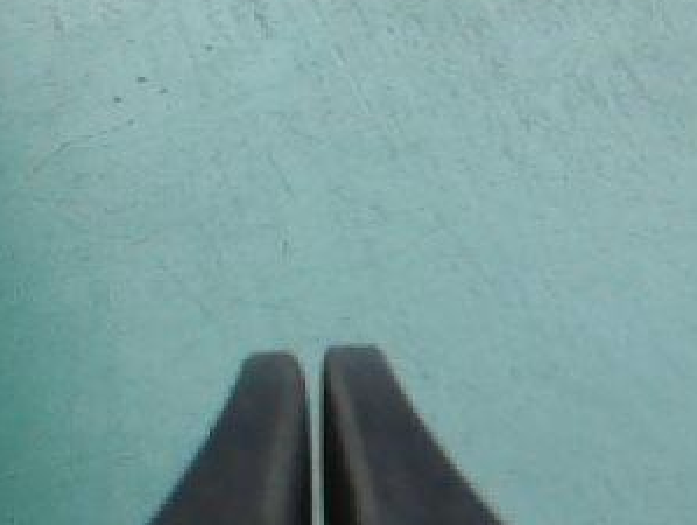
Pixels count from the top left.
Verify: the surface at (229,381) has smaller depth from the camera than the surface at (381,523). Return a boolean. false
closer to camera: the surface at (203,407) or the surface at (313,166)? surface at (203,407)
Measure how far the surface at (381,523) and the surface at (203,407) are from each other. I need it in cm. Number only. 24.3
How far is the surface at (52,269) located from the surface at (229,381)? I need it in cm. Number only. 6.8
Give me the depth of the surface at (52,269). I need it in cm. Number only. 35.1
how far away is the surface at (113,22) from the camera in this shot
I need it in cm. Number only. 42.7
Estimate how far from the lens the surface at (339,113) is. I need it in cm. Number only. 40.2
